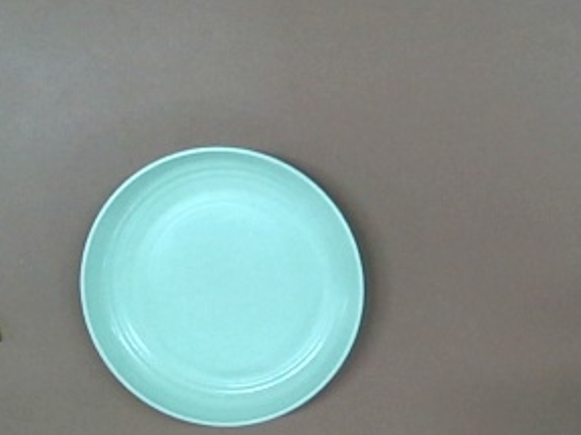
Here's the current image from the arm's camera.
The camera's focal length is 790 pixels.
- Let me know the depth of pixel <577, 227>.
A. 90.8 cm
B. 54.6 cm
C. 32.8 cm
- B.
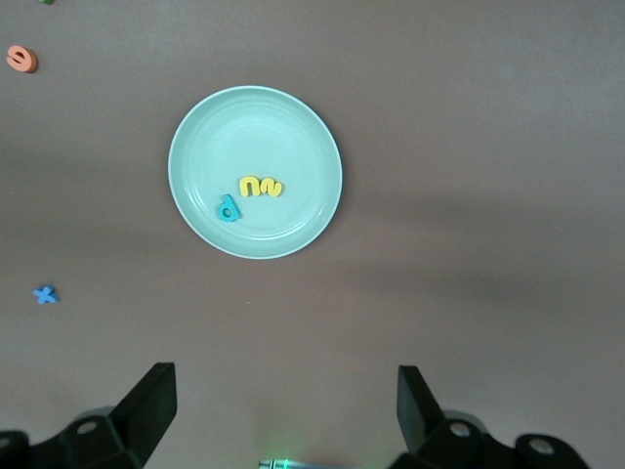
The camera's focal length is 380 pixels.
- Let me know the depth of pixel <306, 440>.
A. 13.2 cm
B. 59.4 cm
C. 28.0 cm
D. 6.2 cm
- B.
